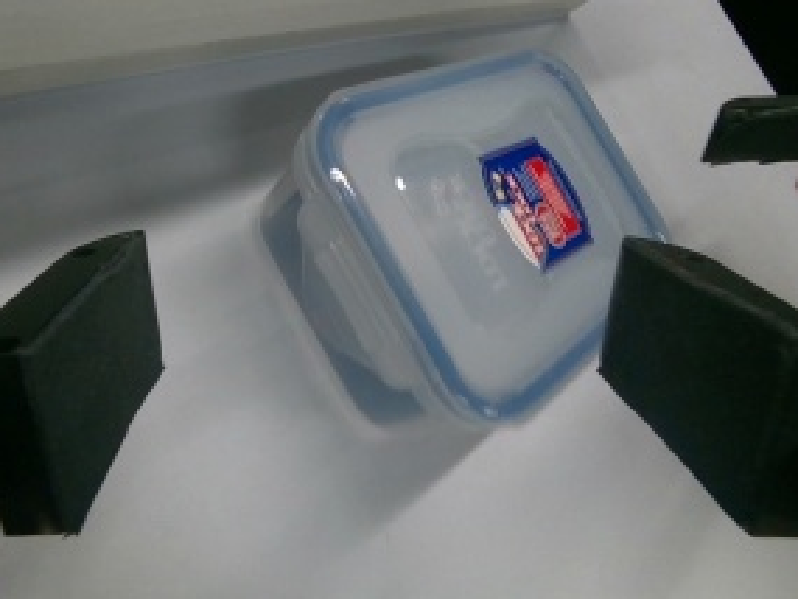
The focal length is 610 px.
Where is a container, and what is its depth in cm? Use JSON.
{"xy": [455, 208], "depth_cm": 15.5}
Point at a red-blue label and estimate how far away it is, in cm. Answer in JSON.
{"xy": [527, 188], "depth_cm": 17.2}
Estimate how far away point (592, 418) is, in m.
0.232
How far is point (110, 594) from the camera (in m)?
0.131
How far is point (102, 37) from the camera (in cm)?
16.1
